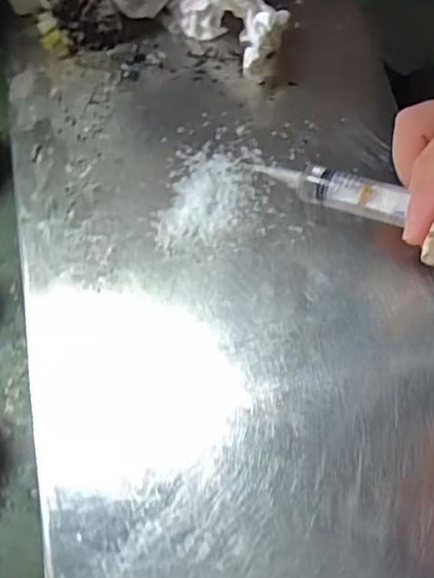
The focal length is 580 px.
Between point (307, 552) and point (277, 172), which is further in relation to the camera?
point (277, 172)

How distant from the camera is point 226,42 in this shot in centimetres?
38.6

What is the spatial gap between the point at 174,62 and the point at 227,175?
0.095 m

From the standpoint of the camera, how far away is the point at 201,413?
29.5cm

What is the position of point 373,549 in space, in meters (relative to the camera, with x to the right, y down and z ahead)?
(0.072, 0.121, 0.255)

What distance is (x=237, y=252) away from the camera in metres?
0.325

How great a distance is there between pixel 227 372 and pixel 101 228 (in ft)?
0.383

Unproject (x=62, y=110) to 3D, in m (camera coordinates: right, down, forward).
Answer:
(-0.097, -0.113, 0.386)

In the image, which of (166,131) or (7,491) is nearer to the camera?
(7,491)

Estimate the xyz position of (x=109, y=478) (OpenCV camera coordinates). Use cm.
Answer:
(-5.4, 9.6, 29.1)

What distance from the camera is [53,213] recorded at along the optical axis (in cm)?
36.0

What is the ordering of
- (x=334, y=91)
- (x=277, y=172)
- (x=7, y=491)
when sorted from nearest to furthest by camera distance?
(x=277, y=172) → (x=7, y=491) → (x=334, y=91)

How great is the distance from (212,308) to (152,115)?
0.139m

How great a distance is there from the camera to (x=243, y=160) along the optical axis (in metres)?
0.349

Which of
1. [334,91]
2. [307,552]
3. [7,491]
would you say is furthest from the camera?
[334,91]

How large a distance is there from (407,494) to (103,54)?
1.078ft

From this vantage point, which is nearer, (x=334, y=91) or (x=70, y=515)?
(x=70, y=515)

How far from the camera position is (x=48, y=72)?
1.317 ft

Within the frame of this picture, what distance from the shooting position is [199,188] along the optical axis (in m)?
0.346

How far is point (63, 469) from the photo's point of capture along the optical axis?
0.979 ft

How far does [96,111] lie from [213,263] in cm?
13.5

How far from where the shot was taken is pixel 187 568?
10.52 inches

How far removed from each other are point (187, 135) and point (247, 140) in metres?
0.038
